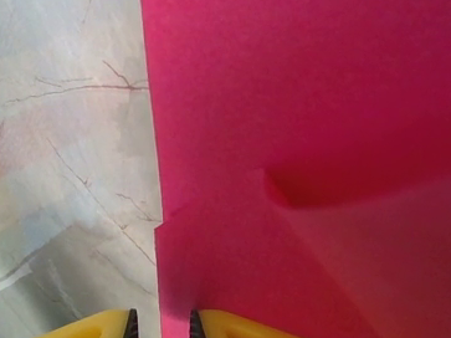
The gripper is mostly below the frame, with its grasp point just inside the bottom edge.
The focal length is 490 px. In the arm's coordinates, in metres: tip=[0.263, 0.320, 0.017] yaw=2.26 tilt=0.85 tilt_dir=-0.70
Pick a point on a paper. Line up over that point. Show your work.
Paper: at (352, 22)
Going straight down, the gripper lands at: (191, 312)
Offset right in the image ≈ 0.020 m
Offset up in the image ≈ 0.064 m
Image right, in the arm's axes = (cos(yaw), sin(yaw)) = (cos(2.26), sin(2.26)) = (-0.636, 0.772)
Image up, in the arm's axes = (-sin(yaw), cos(yaw)) = (-0.772, -0.636)
Move = offset right × image right + offset up × image up = 0.020 × (-0.636, 0.772) + 0.064 × (-0.772, -0.636) = (-0.062, -0.025) m
Goal = tip + move = (0.263, 0.320) + (-0.062, -0.025) = (0.201, 0.295) m
Length of the move = √((-0.062)² + (-0.025)²) = 0.067 m
Lined up before the move (within 0.02 m)? 0.067 ≥ 0.02, so no
